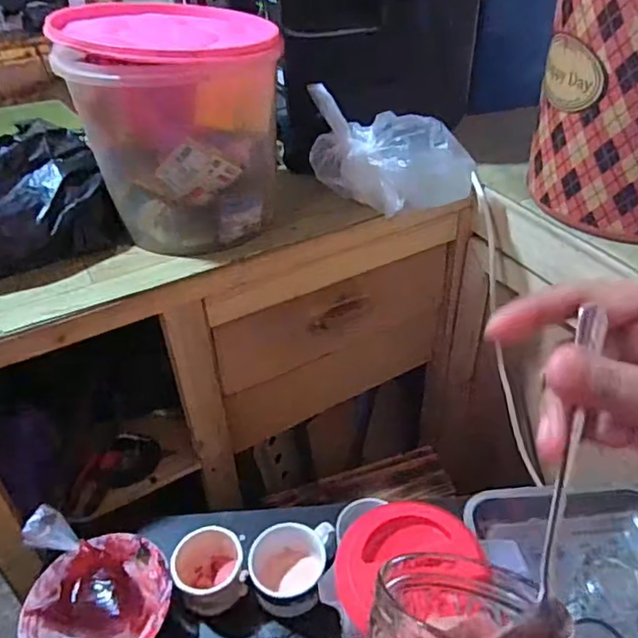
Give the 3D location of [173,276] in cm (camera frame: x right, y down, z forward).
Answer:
(-17.8, -5.3, 72.5)

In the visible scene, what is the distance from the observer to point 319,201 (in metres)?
0.84

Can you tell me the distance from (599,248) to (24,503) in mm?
834

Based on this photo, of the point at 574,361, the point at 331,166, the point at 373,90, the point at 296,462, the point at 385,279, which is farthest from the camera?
the point at 296,462

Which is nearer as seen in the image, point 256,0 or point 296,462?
point 256,0

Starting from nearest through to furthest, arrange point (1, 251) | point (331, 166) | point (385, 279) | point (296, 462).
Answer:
point (1, 251) → point (331, 166) → point (385, 279) → point (296, 462)

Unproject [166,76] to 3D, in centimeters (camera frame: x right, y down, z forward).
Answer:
(-16.0, -25.5, 61.4)

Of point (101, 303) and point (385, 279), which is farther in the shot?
point (385, 279)

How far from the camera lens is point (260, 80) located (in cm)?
67.0

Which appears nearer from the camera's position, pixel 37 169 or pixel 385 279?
pixel 37 169

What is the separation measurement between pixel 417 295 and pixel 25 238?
60.8cm

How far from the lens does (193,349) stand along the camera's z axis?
30.60 inches

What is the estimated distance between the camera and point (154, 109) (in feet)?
2.08

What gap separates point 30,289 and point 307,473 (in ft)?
2.09

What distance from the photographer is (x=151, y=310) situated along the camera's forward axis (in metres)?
0.71

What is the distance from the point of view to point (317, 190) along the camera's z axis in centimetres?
86.3

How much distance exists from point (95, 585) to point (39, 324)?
0.30 metres

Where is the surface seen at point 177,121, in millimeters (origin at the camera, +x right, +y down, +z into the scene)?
(-156, -218, 646)

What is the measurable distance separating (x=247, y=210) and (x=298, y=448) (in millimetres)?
558

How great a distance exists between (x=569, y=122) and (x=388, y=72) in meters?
0.27

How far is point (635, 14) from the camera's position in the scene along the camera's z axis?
59.1cm

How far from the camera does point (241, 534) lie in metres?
0.76

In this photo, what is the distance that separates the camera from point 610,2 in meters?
0.61
